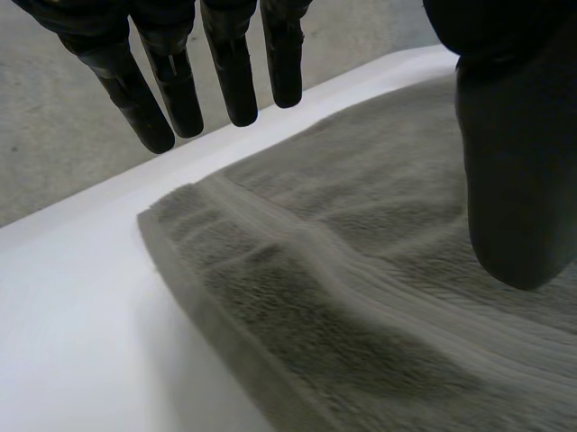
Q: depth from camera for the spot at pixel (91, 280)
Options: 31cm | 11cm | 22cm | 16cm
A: 31cm
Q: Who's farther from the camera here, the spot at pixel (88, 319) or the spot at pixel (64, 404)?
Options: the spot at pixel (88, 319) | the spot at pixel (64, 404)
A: the spot at pixel (88, 319)
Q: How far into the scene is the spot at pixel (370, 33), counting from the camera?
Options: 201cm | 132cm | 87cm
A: 87cm
